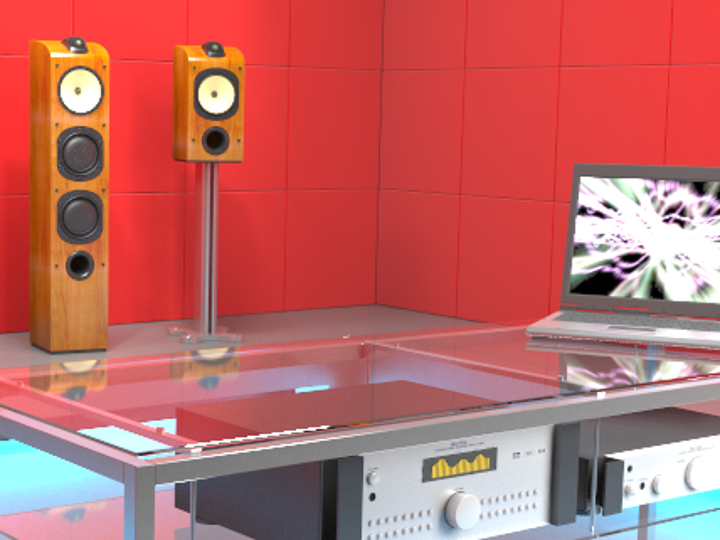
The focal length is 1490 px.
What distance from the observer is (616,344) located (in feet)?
8.16

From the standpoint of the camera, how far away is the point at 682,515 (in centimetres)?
223

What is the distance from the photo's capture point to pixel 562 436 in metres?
2.07

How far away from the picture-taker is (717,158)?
5120mm

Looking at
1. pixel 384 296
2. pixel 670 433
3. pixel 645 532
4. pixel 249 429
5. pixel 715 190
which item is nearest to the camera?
pixel 249 429

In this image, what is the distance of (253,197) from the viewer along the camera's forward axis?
6008 millimetres

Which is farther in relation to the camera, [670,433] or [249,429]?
[670,433]

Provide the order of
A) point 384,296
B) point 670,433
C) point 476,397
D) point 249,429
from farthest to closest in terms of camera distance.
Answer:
point 384,296
point 670,433
point 476,397
point 249,429

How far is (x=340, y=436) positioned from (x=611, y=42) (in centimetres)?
392

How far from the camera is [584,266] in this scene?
9.05ft

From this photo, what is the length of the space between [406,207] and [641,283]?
3611 millimetres

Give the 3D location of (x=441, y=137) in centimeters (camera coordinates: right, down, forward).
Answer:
(33, -54, 613)

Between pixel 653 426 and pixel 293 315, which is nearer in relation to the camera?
pixel 653 426

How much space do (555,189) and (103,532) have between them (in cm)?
387

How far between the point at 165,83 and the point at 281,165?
2.13 ft

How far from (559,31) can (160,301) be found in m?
1.82

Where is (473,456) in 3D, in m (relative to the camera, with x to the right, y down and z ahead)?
(0.15, 0.25, 1.98)

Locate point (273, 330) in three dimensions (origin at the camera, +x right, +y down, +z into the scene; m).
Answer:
(-0.33, 0.23, 5.61)

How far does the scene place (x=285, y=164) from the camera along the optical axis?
6.10m

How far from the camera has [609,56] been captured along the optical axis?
17.9ft

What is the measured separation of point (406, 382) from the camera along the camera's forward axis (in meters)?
2.07

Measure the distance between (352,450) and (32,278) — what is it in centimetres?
344

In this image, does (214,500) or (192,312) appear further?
(192,312)
